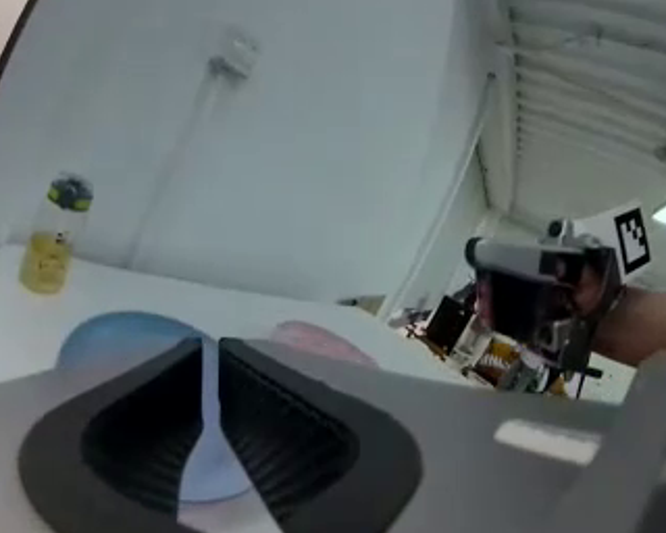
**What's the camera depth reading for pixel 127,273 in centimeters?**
51.9

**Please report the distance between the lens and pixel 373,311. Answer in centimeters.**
184.9

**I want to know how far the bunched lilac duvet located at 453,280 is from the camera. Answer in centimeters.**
No bunched lilac duvet in view.

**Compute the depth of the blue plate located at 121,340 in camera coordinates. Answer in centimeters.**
32.1

